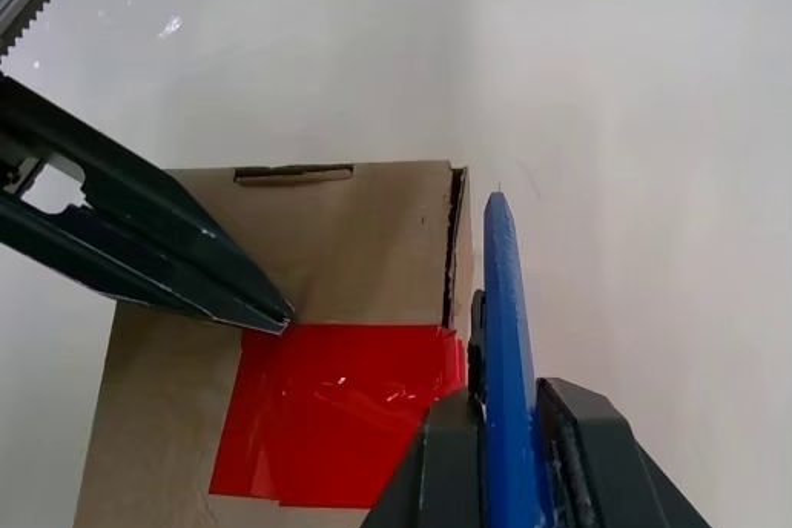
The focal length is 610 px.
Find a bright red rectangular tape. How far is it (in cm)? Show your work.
Location: (332, 399)
Edges: (335, 505), (341, 326)
Size in the image = sqrt((341 - 335)^2 + (505 - 326)^2) = 179 px
True size ≈ 4.4 cm
Depth = focal length * true size / size in the image = 610 * 4.4 / 179 = 15.0 cm
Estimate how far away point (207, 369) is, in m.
0.15
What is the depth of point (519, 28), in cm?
24.1
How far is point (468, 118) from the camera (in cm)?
23.2
